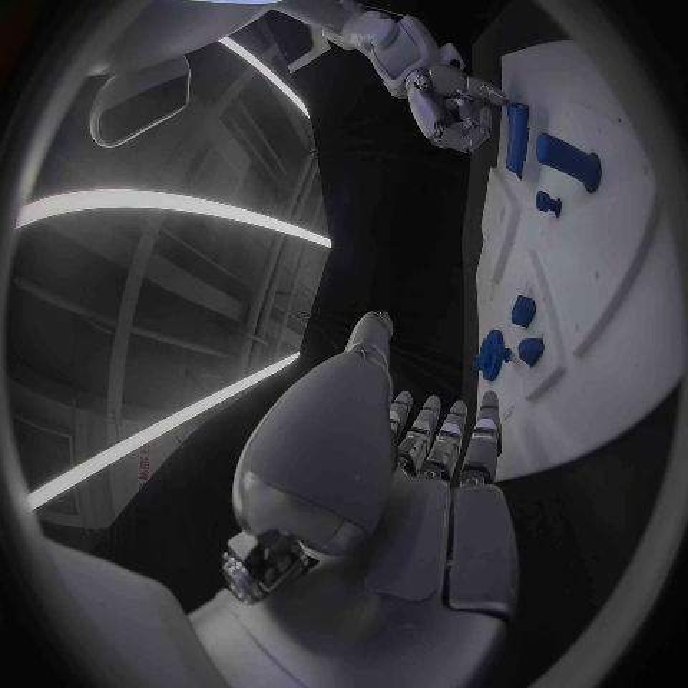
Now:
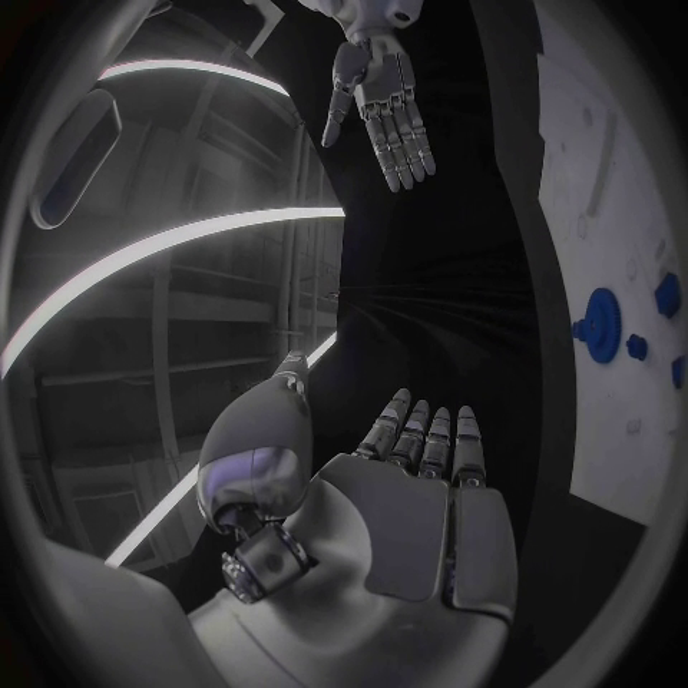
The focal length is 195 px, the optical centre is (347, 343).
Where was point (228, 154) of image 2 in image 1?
[242, 147]
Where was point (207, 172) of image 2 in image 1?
[218, 155]
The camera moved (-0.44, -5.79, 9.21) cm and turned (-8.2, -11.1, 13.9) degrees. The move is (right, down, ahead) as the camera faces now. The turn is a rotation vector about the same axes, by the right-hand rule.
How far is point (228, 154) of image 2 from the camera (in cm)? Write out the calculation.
Same point in image 1: (242, 147)
Lens distortion: too large to triangulate
Estimated depth ≈ 184.9 cm
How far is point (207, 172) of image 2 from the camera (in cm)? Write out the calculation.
Same point in image 1: (218, 155)
Lens distortion: too large to triangulate
Estimated depth ≈ 172.0 cm
